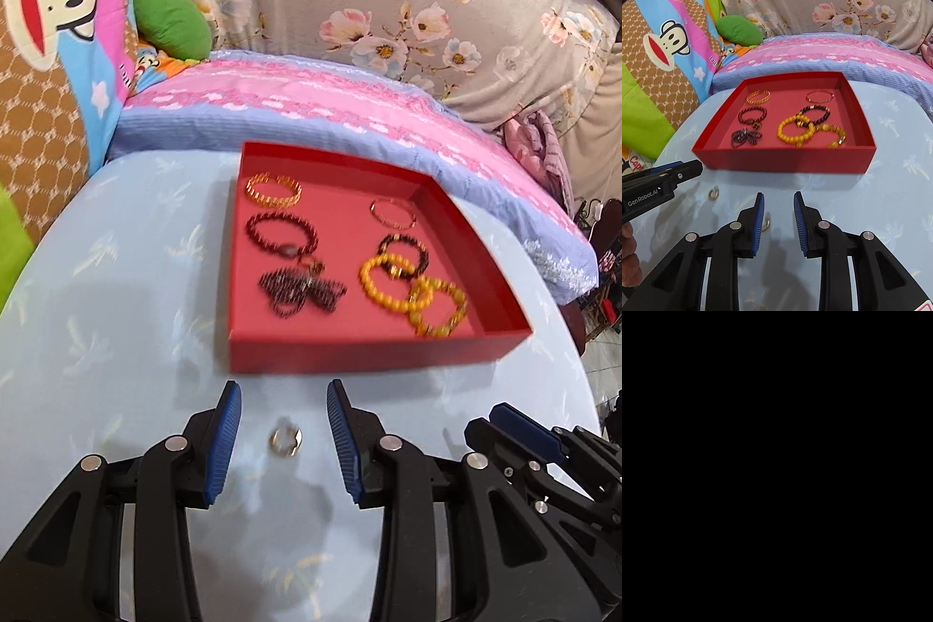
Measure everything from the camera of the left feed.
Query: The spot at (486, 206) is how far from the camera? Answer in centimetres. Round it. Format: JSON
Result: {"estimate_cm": 47}
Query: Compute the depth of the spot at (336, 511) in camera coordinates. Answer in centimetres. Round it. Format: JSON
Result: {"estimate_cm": 14}
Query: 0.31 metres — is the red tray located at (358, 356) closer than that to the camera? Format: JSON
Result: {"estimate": true}
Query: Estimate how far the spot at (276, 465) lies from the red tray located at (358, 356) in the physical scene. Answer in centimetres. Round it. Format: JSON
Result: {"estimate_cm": 8}
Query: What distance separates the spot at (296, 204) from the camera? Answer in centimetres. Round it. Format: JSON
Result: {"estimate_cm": 30}
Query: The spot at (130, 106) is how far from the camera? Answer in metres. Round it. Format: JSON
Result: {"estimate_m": 0.33}
